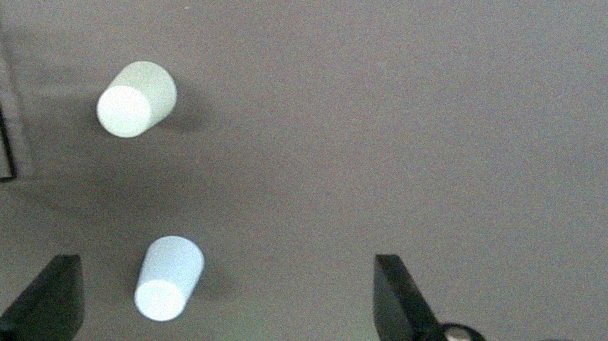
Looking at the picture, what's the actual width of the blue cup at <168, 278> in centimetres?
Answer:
7.1
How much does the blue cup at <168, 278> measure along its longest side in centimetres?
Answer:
10.4
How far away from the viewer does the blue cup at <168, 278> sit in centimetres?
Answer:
57.5
